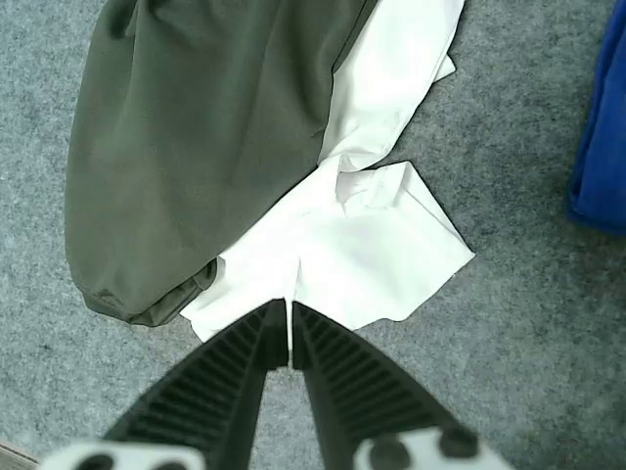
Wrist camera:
For this image, determine the depth of the white shirt near (x=341, y=245).
[A] 7 inches
[B] 4 inches
[C] 10 inches
=> C
Compute the norm of the vector from the white shirt near (x=341, y=245) to the olive shirt near (x=195, y=127).
[A] 2 inches
[B] 4 inches
=> B
What's the depth of point (x=603, y=341) in this frame?
[A] 10 inches
[B] 17 inches
=> A
How far into the scene is the olive shirt near (x=195, y=127), counting from the camera?
[A] 3 inches
[B] 9 inches
[C] 4 inches
[D] 6 inches
=> B
Which is closer: point (x=14, y=299), point (x=452, y=241)?
[A] point (x=452, y=241)
[B] point (x=14, y=299)
=> A
